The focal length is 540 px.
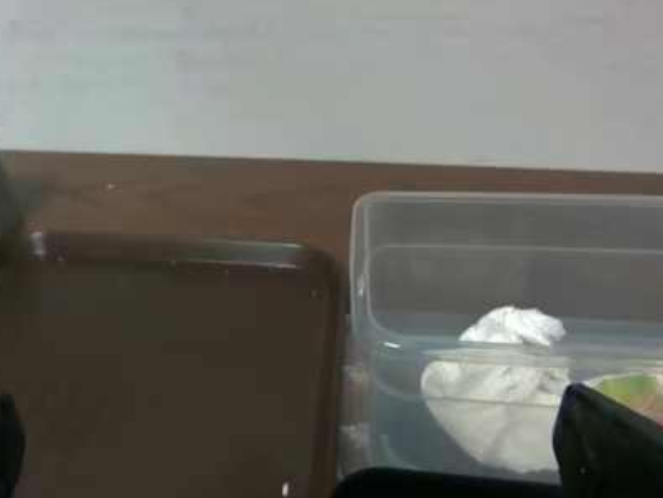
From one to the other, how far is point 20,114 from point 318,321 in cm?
48.8

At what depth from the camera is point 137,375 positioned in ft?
1.065

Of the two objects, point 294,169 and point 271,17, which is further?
point 294,169

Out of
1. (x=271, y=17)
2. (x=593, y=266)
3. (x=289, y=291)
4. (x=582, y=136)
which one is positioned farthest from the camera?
(x=582, y=136)

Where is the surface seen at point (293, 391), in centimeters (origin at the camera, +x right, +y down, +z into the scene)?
(-2.3, 8.4, 32.0)

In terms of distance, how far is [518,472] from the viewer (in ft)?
0.883

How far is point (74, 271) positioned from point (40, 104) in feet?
1.014

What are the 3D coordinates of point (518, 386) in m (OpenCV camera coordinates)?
(0.094, 0.070, 0.287)

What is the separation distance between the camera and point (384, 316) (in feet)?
1.195

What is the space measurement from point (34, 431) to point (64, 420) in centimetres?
1.6

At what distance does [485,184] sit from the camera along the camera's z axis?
1.883 ft

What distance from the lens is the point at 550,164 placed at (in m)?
0.604

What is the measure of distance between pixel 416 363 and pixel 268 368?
93mm

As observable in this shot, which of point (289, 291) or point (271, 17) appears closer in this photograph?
point (289, 291)

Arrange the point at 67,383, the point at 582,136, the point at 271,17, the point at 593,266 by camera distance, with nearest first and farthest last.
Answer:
the point at 67,383, the point at 593,266, the point at 271,17, the point at 582,136

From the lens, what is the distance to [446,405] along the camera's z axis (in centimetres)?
28.8

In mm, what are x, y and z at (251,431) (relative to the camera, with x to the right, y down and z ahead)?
(-44, 100, 294)

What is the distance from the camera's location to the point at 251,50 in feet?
1.843

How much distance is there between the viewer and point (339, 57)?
0.559 m

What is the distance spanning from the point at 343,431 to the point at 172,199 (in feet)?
1.071

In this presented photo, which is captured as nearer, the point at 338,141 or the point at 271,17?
the point at 271,17

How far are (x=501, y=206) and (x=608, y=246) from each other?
0.070m

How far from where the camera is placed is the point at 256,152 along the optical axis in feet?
2.041
